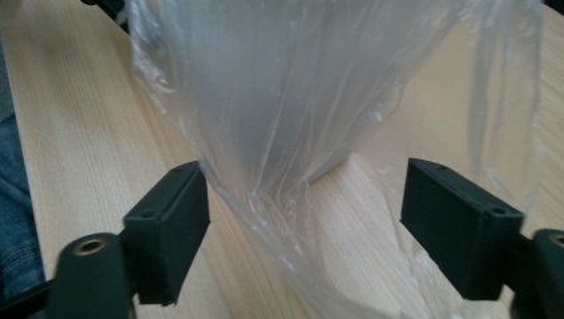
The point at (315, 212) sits 20.1 centimetres from the camera.
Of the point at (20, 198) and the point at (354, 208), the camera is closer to the point at (354, 208).
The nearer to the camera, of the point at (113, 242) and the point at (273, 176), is the point at (113, 242).
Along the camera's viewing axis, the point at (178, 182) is 8.1 centimetres out.
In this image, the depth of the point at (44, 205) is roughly 18.5 centimetres.
